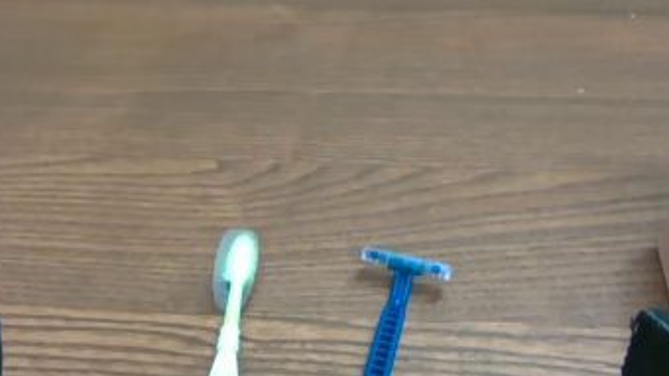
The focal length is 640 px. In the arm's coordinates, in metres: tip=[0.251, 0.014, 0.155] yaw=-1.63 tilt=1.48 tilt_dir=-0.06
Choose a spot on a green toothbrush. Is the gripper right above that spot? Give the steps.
Green toothbrush: pixel (229, 339)
Where the gripper would land: below the image
Gap right in the image ≈ -0.036 m
Gap up in the image ≈ 0.115 m
Image right, in the arm's axes = (cos(yaw), sin(yaw)) = (cos(-1.63), sin(-1.63)) = (-0.059, -0.998)
Image up, in the arm's axes = (-sin(yaw), cos(yaw)) = (0.998, -0.059)
Move = gap right × image right + gap up × image up = -0.036 × (-0.059, -0.998) + 0.115 × (0.998, -0.059) = (0.117, 0.029) m
Target = tip + move = (0.251, 0.014) + (0.117, 0.029) = (0.368, 0.043) m
Distance to move = √(0.117² + 0.029²) = 0.121 m
Lined up (within 0.02 m)? 0.121 ≥ 0.02, so no
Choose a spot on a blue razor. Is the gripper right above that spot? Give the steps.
Blue razor: pixel (386, 339)
Where the gripper would land: below the image
Gap right in the image ≈ 0.033 m
Gap up in the image ≈ 0.124 m
Image right, in the arm's axes = (cos(yaw), sin(yaw)) = (cos(-1.63), sin(-1.63)) = (-0.059, -0.998)
Image up, in the arm's axes = (-sin(yaw), cos(yaw)) = (0.998, -0.059)
Move = gap right × image right + gap up × image up = 0.033 × (-0.059, -0.998) + 0.124 × (0.998, -0.059) = (0.122, -0.040) m
Target = tip + move = (0.251, 0.014) + (0.122, -0.040) = (0.373, -0.026) m
Distance to move = √(0.122² + (-0.040)²) = 0.128 m
Lined up (within 0.02 m)? 0.128 ≥ 0.02, so no
